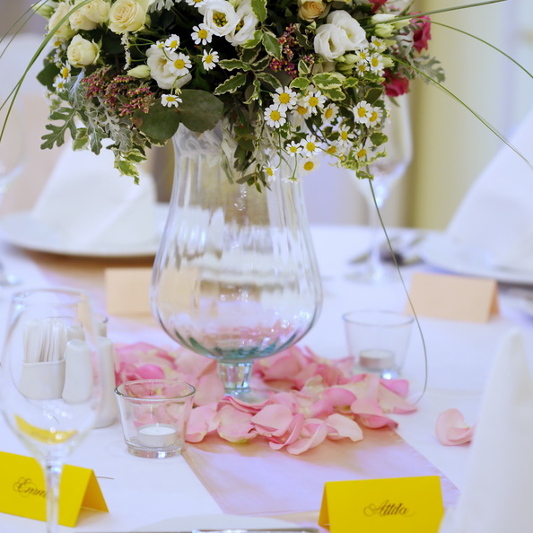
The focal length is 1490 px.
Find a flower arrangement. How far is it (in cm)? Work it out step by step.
Position in the image: (231, 39)
Edge pixels: (48, 33), (426, 42)
Size in pixels = sqrt((426 - 48)^2 + (42 - 33)^2) = 378 px
Real size ≈ 33.8 cm
Distance from the camera = focal length * real size / size in pixels = 1490 * 33.8 / 378 = 133.2 cm
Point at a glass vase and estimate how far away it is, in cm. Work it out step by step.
Position in the image: (232, 262)
Edge pixels: (211, 133), (249, 397)
Size in pixels = sqrt((249 - 211)^2 + (397 - 133)^2) = 267 px
Real size ≈ 25.0 cm
Distance from the camera = focal length * real size / size in pixels = 1490 * 25.0 / 267 = 139.5 cm
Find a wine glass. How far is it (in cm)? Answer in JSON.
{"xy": [50, 401], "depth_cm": 102.0}
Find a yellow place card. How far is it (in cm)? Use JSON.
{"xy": [31, 489], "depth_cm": 116.8}
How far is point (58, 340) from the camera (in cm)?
103.2
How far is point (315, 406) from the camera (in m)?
1.374
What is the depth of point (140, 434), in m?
1.298
